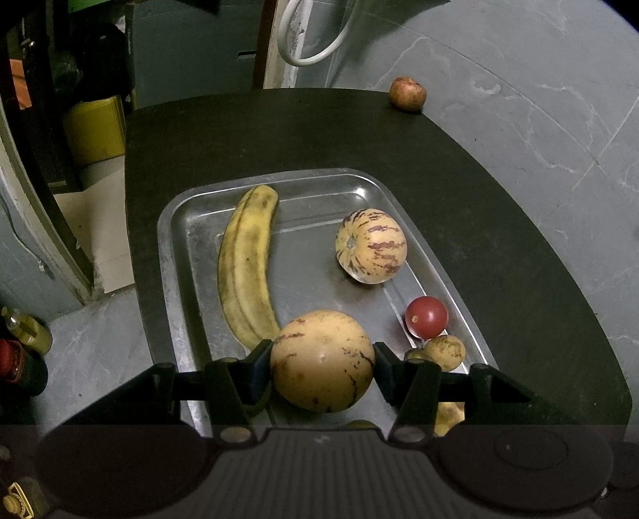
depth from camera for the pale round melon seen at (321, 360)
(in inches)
The camera is 5.0 in from the pale round melon seen at (321, 360).
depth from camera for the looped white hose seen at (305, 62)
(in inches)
The camera is 19.8 in from the looped white hose seen at (305, 62).
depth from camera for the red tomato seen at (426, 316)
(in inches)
The camera is 7.5 in from the red tomato seen at (426, 316).
